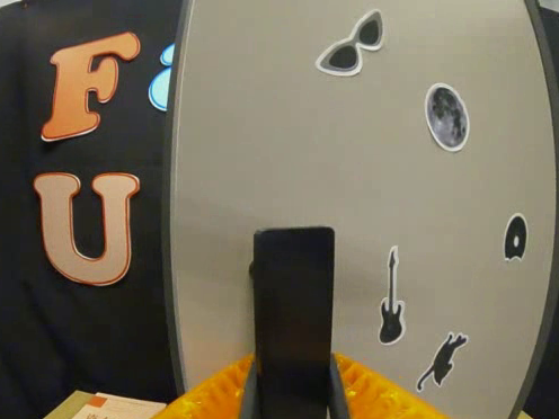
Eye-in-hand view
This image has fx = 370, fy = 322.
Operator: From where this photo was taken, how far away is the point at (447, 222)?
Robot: Its depth is about 0.204 metres.
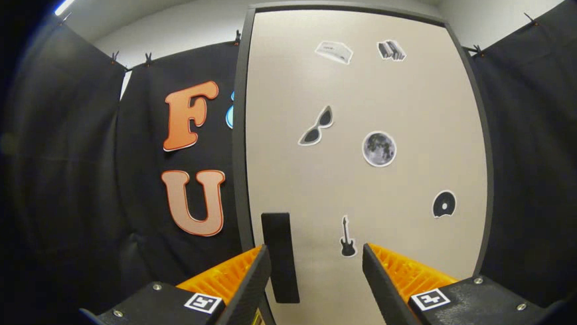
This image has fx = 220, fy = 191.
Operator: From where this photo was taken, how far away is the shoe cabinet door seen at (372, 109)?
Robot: Its depth is about 0.252 metres.
